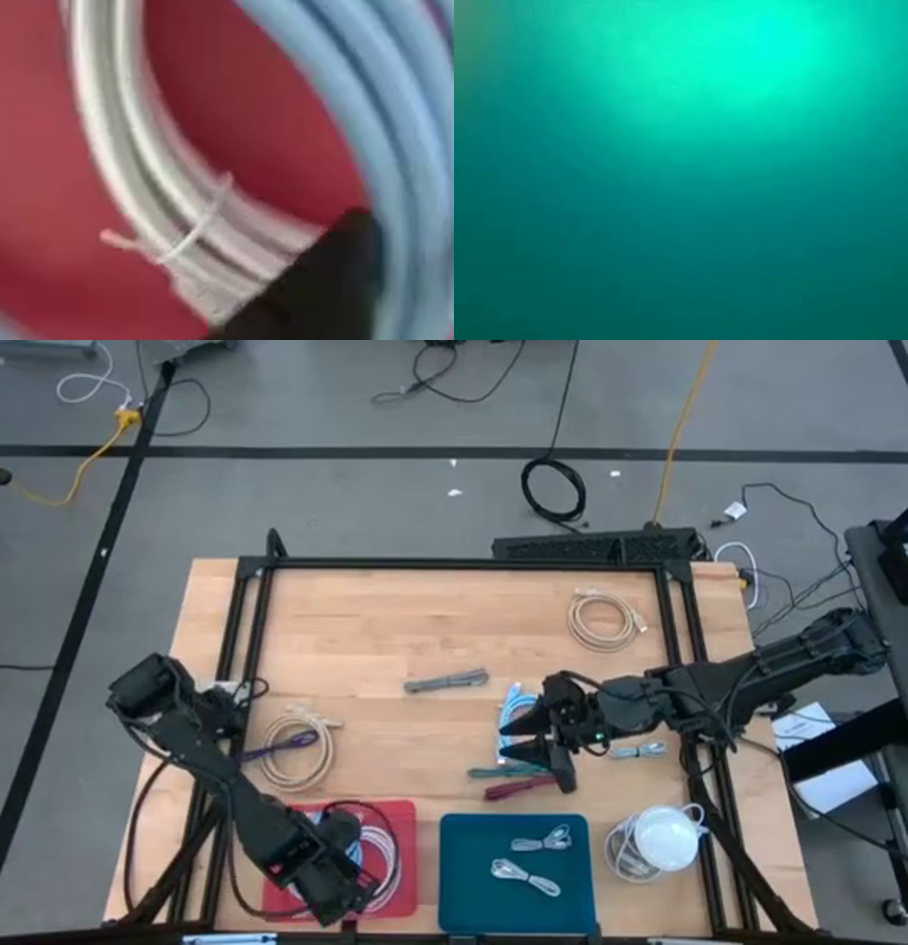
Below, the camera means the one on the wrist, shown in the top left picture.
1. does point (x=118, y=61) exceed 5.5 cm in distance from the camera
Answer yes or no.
Yes
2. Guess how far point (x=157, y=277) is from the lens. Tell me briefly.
17.1 cm, roughly.
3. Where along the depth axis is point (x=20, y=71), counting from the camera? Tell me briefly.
Approximately 15.3 cm.
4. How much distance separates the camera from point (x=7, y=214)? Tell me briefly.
16.7 cm or so.
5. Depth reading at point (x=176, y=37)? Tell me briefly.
Somewhere near 14.7 cm.
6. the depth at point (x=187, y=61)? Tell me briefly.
15.0 cm or so.
